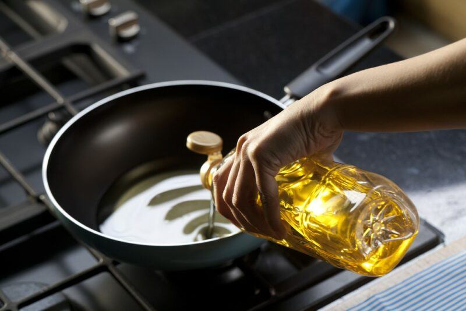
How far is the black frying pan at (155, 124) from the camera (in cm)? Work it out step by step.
Edges: (53, 137), (374, 47)
True size: about 34.7 cm
Size in pixels = sqrt((374 - 53)^2 + (137 - 47)^2) = 333 px
Focal length: about 1310 px
Depth = focal length * true size / size in pixels = 1310 * 34.7 / 333 = 136.5 cm
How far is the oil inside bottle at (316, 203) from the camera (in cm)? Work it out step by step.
Edges: (185, 145), (419, 222)
True size: about 20.8 cm
Size in pixels = sqrt((419 - 185)^2 + (222 - 145)^2) = 246 px
Depth = focal length * true size / size in pixels = 1310 * 20.8 / 246 = 110.8 cm
